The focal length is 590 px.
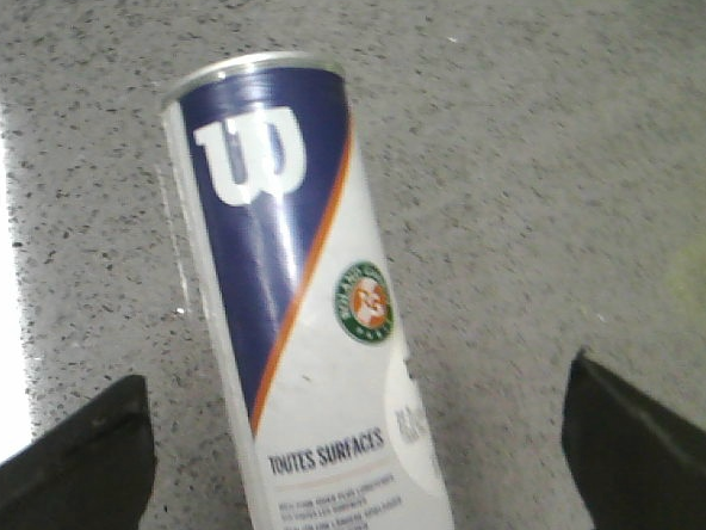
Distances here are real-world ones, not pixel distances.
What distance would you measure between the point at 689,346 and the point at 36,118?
14.23 inches

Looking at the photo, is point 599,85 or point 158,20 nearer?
point 158,20

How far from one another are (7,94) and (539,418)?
0.941 ft

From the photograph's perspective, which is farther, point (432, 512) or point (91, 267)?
point (91, 267)

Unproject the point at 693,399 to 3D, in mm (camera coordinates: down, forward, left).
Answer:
(77, 346, -197)

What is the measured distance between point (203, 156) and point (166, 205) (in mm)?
67

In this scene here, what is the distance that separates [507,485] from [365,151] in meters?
0.18

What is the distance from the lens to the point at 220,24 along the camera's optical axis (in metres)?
0.27

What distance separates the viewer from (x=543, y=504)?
0.989 feet

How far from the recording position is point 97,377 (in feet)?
0.78

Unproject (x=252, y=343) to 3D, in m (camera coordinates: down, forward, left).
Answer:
(0.025, 0.190, 0.032)

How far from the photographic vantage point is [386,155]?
0.30 metres

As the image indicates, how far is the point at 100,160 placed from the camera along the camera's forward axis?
0.810 ft

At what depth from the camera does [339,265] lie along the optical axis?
198 mm

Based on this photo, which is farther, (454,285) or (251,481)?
(454,285)

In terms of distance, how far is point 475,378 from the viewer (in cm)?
29.6

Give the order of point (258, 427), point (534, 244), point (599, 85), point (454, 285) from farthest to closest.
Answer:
1. point (599, 85)
2. point (534, 244)
3. point (454, 285)
4. point (258, 427)

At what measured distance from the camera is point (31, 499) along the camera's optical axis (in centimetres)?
7.4

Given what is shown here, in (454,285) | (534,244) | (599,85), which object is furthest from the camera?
(599,85)

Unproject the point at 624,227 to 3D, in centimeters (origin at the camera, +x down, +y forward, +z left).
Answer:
(-2.2, 34.4, -15.8)

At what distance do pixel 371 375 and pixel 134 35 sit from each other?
0.18 meters

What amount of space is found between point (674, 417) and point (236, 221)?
0.451 feet

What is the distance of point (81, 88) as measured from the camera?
0.25 m
